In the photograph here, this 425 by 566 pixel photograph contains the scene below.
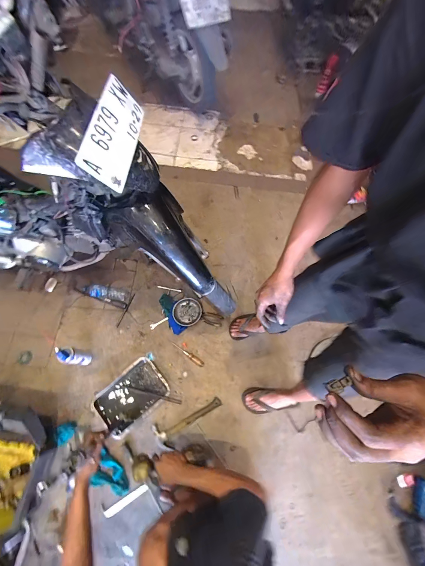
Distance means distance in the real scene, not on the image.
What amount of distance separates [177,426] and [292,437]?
0.52 m

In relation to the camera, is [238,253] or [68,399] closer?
[68,399]

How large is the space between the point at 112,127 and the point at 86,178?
12.6cm

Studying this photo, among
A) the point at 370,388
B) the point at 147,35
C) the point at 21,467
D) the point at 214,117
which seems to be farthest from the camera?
the point at 214,117

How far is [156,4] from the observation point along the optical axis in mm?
1392

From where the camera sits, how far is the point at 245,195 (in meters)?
1.57

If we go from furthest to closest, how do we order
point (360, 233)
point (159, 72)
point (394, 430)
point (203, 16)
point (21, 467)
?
point (159, 72) → point (203, 16) → point (21, 467) → point (360, 233) → point (394, 430)

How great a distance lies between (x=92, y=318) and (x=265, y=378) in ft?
3.04

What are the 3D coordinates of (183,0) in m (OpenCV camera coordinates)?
(-0.140, -1.359, 1.154)

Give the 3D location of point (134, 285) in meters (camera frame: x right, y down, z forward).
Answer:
(-0.423, 0.015, 1.305)

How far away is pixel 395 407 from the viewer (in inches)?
8.92

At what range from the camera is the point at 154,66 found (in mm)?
1637

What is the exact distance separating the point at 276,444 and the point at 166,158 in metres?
1.85

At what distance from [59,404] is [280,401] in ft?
3.34

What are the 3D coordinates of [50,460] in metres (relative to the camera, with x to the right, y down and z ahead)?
(-0.686, 0.749, 1.013)

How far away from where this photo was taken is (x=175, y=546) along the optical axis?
2.034ft

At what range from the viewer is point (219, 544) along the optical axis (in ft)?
2.01

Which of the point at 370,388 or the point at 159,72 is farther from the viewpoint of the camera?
the point at 159,72

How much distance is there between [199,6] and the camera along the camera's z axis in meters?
1.20

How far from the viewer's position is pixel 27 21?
1.373 ft

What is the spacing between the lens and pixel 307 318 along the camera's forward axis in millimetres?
728

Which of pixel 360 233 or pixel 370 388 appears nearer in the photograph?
pixel 370 388

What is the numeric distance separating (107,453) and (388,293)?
1176mm
